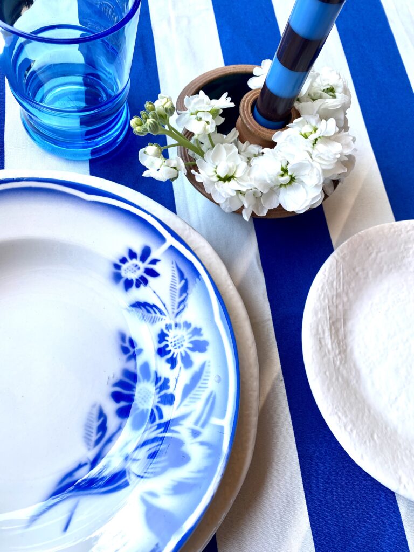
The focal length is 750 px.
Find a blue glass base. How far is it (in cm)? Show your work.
Location: (80, 137)
Opposite edges: (31, 137), (125, 134)
Apparent span = sqrt((125 - 31)^2 + (137 - 134)^2) = 94 px
True span: about 5.9 cm
Distance = focal length * true span / apparent span = 750 * 5.9 / 94 = 47.1 cm
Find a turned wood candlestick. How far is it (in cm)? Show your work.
Location: (232, 117)
Opposite edges: (215, 69), (268, 217)
Apparent span = sqrt((268 - 215)^2 + (217 - 69)^2) = 157 px
True span: about 9.3 cm
Distance = focal length * true span / apparent span = 750 * 9.3 / 157 = 44.4 cm
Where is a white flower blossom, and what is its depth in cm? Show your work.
Location: (319, 143)
Opposite edges: (288, 125), (347, 158)
Apparent span = sqrt((347 - 288)^2 + (158 - 125)^2) = 68 px
True span: about 3.7 cm
Distance = focal length * true span / apparent span = 750 * 3.7 / 68 = 40.8 cm
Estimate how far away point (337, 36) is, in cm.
53.8
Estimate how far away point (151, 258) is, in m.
0.418
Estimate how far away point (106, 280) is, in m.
0.431
